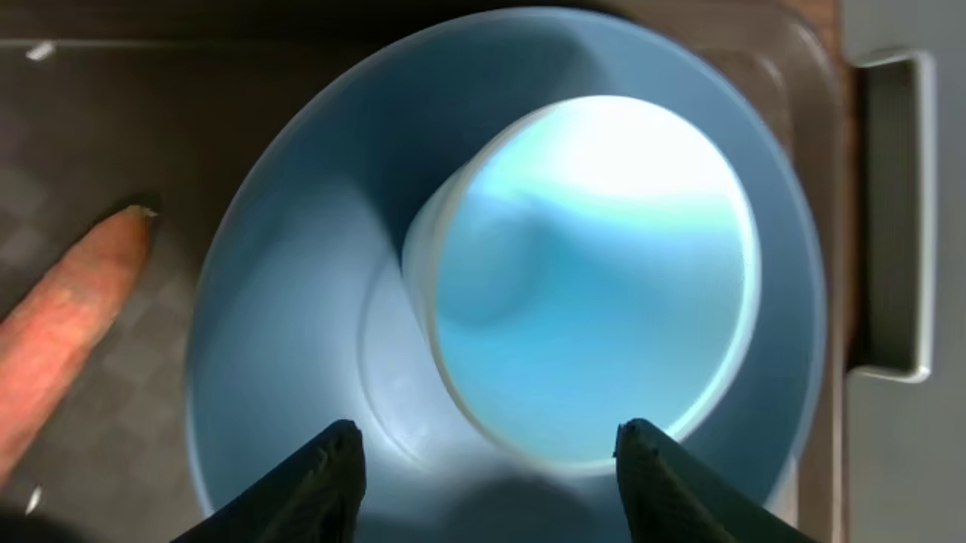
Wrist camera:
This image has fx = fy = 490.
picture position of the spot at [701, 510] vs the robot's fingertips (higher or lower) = lower
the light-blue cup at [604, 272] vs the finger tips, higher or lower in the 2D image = higher
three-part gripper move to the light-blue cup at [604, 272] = 0.036 m to the right, then 0.007 m up, then 0.063 m forward
